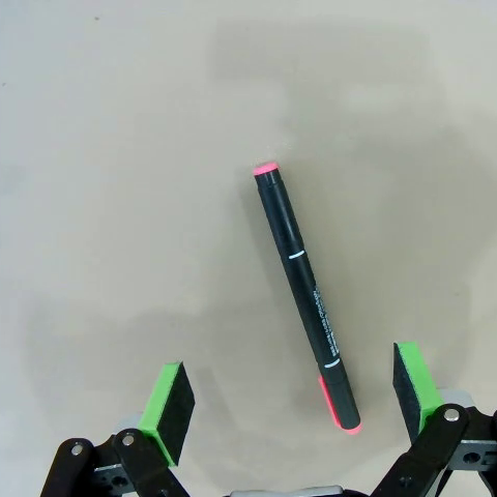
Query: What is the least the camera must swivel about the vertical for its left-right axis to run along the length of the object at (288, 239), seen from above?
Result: around 70 deg
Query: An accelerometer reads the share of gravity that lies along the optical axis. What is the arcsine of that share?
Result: around 69 deg
